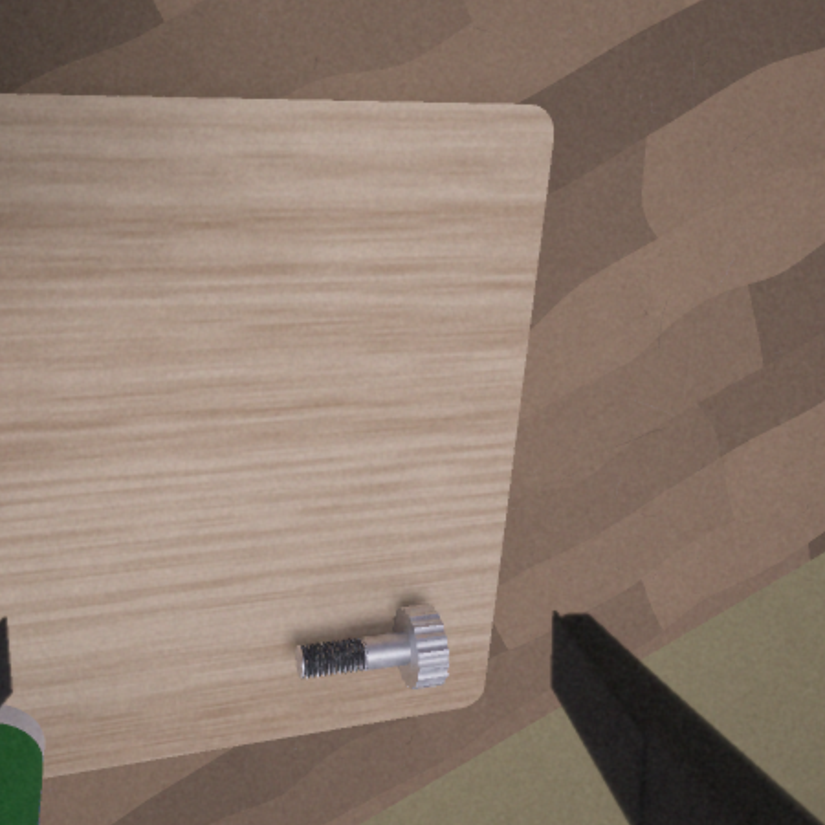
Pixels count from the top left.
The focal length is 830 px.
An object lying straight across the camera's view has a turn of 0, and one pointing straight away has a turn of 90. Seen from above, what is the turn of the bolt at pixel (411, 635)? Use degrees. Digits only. 5
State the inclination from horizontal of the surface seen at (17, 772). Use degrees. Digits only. 90
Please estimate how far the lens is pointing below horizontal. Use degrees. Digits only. 60
